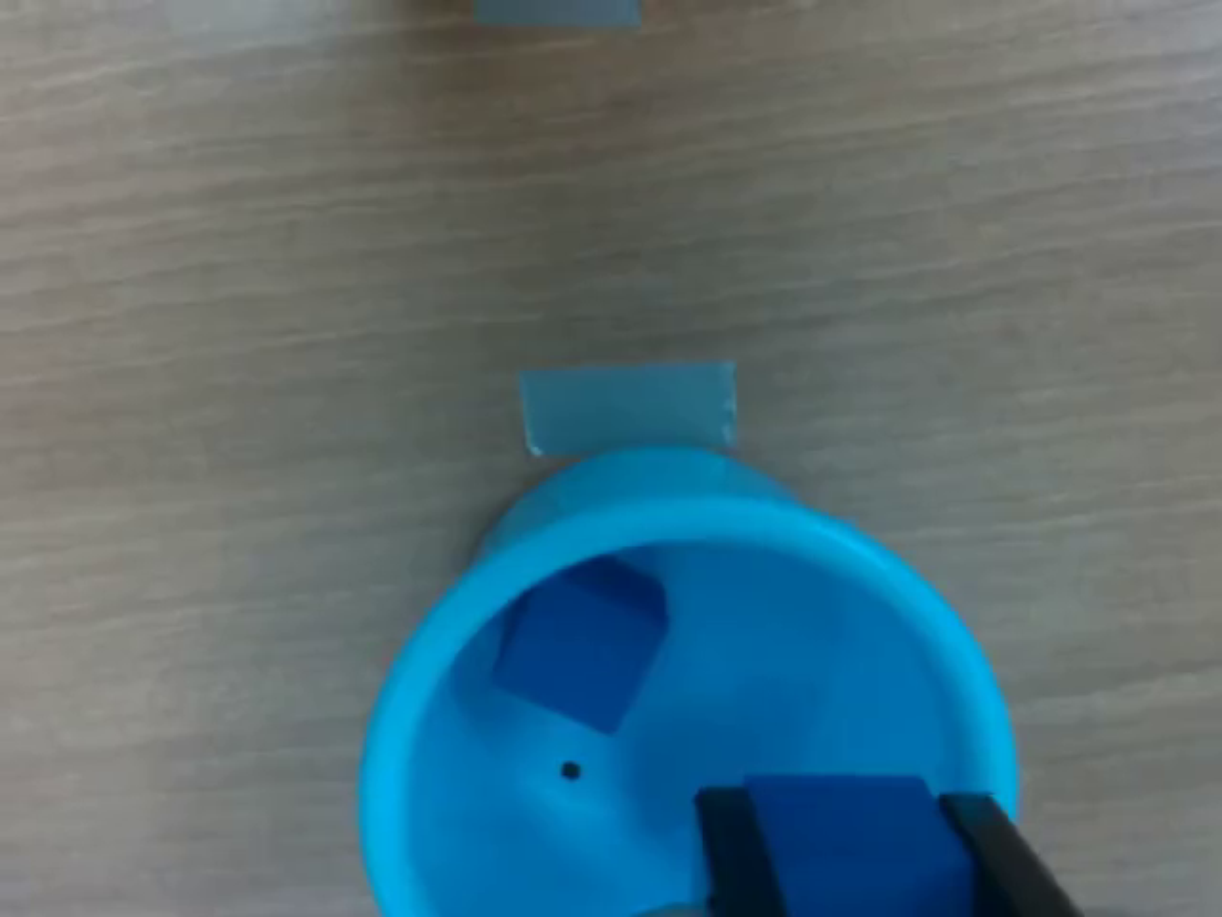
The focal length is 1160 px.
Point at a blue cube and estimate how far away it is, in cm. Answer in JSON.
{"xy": [583, 635], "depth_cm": 21.5}
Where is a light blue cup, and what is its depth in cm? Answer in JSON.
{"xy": [812, 658], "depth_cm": 24.3}
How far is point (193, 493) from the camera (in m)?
0.240
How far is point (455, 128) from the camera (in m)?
0.225
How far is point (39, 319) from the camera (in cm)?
23.1
